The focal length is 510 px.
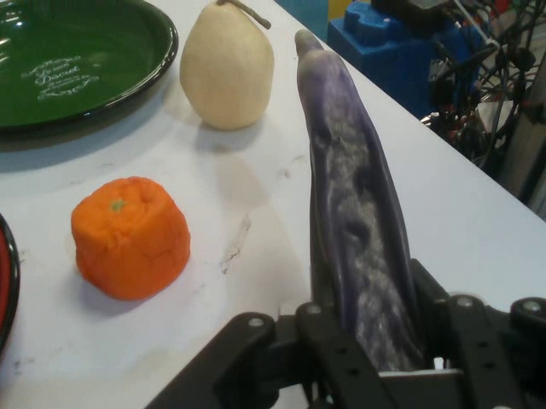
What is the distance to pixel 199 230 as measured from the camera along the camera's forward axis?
1.106 ft

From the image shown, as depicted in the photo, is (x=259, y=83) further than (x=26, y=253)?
Yes

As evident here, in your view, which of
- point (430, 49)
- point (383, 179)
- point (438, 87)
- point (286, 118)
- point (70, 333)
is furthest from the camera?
point (430, 49)

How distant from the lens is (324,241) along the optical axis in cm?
17.0

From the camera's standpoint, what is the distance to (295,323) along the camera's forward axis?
0.460 ft

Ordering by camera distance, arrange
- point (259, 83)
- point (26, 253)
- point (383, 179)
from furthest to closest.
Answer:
point (259, 83) → point (26, 253) → point (383, 179)

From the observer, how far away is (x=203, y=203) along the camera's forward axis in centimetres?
35.5

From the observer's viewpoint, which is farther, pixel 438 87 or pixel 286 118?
pixel 438 87

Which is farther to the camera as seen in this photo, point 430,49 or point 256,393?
point 430,49

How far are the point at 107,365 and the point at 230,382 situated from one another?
177mm

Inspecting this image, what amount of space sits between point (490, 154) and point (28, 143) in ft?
1.829

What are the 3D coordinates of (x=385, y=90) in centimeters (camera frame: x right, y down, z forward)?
(22.8, -23.3, 106.0)

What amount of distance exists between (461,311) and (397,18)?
38.16 inches

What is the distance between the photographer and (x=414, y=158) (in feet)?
1.262

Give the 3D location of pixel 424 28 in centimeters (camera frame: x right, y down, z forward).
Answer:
(28.7, -33.6, 99.2)

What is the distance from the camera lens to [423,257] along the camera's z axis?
0.318m

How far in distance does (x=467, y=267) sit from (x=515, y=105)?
38.4cm

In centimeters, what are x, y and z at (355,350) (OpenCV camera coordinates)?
(1.8, 3.2, 11.4)

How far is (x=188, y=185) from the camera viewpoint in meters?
0.368

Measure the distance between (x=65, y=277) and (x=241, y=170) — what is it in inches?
5.48

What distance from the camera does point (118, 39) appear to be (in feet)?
1.636

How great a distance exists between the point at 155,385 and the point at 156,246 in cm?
7.2

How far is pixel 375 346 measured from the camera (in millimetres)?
154
